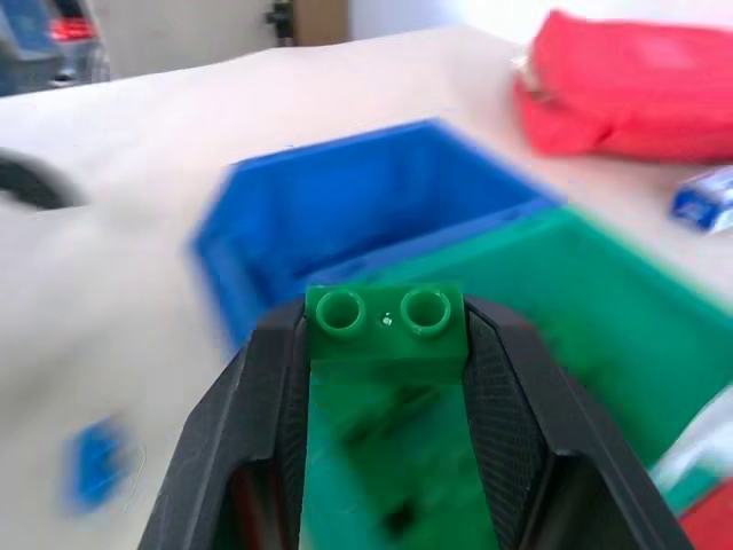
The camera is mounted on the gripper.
- Which lies at a shorter distance from the camera: point <214, 226> or point <707, 336>?
- point <707, 336>
- Camera-wise, point <596, 128> or point <107, 490>, which is closer?
- point <107, 490>
- Figure out whether point <589, 414> or point <389, 308> is nearer the camera.
- point <589, 414>
